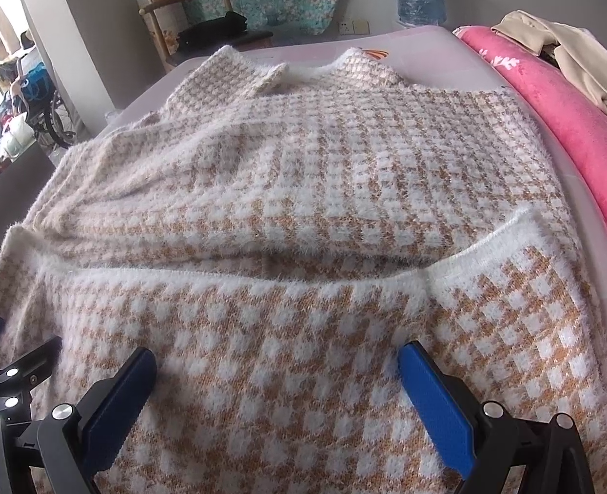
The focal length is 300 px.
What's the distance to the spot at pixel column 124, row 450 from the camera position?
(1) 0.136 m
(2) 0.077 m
2
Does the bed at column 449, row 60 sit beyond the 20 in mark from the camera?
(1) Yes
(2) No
2
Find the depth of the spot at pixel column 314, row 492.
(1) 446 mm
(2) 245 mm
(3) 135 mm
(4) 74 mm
4
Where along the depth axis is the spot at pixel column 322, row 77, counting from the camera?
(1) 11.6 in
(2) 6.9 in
1
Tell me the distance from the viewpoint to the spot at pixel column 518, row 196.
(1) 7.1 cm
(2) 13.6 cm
2
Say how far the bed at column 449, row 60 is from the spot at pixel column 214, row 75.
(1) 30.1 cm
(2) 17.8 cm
1
